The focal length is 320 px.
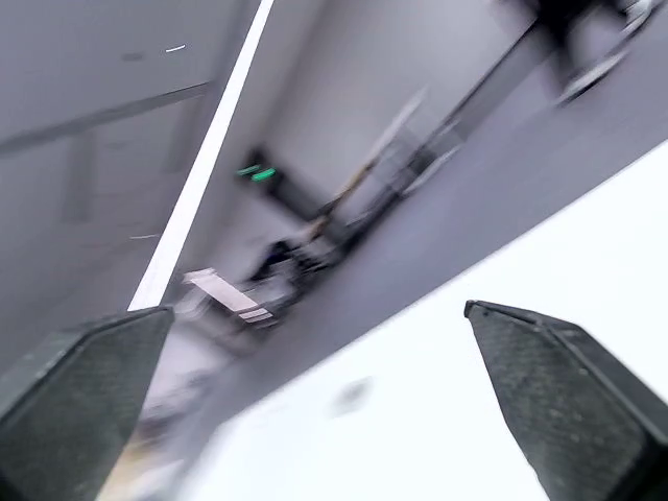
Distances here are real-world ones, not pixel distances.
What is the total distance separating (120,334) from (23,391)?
0.078ft

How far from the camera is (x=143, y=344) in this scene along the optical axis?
0.267 ft

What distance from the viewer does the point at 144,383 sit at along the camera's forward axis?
0.081m

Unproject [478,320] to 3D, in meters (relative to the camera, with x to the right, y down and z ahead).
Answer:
(0.042, 0.014, 0.091)

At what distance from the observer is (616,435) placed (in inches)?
1.98

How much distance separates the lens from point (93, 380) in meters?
0.063

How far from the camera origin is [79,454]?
0.058 m

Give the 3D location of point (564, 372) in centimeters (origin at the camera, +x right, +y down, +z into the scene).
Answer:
(4.5, 1.9, 6.1)

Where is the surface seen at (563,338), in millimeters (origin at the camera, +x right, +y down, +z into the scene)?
(46, 13, 63)

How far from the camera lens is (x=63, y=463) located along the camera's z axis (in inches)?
2.12

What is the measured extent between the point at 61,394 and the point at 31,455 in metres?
0.010

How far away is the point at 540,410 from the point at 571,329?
19mm

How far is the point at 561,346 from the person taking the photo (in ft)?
0.204

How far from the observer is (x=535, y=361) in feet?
0.224

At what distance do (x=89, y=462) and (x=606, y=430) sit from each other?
0.305 ft

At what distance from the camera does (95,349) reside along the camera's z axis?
0.064 metres
